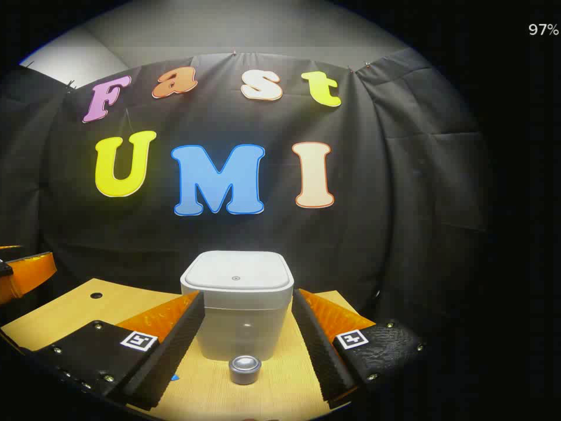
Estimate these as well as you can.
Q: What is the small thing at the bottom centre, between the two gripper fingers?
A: It is a small, round grey object with a shiny top, like a knob or cap.
Q: Report the depth value at the garbage bin at pixel (236, 304). Measure in cm. A rough figure will do. Leave out the unit.
A: 27
Q: Point (311, 90) — depth? Measure in cm. A rough figure will do. Leave out the unit.
A: 71
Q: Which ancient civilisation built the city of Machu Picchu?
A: The Inca
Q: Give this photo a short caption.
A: A gripper faces a white container in front of a black curtain with bright letters.
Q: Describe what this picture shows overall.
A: A fisheye view looks past two black and orange gripper jaws at a light wooden table. A white lidded container stands on the table with a small grey round object in front of it. Behind it hangs a black cloth decorated with large colourful letters.
Q: I want to know how far point (297, 157) is from the camera. Measure in cm. A rough figure will do. Leave out the unit.
A: 73
Q: What is the true 3D distance from the garbage bin at pixel (236, 304) to point (366, 161)? Measure in cm. A rough figure will do. Leave out the unit.
A: 81
